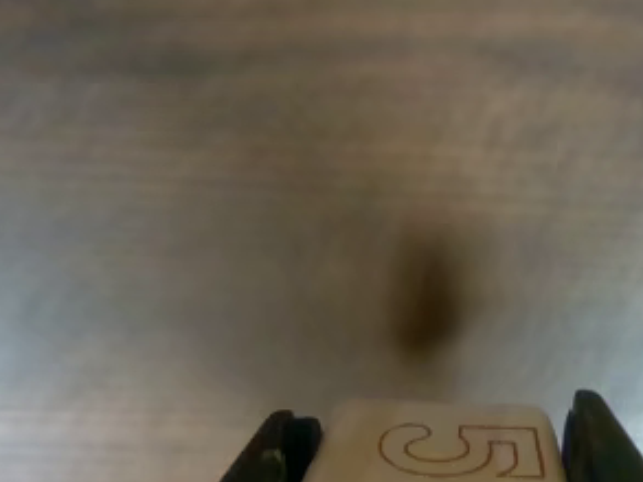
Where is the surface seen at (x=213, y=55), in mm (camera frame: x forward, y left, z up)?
(107, 15, 28)

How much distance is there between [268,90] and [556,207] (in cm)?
4.8

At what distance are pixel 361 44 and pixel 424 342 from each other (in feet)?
0.158

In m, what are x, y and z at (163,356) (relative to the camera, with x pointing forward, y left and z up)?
(0.120, 0.025, -0.018)

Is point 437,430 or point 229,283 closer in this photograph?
point 437,430

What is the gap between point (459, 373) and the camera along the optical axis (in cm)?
11.7

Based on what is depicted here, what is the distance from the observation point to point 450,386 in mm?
117

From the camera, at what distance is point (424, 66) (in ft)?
0.342

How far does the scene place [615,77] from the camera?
0.334 ft

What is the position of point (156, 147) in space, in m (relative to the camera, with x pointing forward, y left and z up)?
(0.111, 0.024, 0.014)

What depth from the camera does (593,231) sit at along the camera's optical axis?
0.108 m

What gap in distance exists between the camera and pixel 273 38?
4.15 inches

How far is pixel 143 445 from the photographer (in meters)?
0.125

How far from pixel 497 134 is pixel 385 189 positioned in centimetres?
1.9

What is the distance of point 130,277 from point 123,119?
0.081ft

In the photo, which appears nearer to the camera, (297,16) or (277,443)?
(277,443)

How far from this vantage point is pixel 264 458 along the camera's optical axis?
76 millimetres

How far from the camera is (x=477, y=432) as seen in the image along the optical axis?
0.083 m

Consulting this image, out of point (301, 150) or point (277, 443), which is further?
point (301, 150)

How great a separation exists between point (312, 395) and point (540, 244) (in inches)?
1.76

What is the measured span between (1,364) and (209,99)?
0.055 m
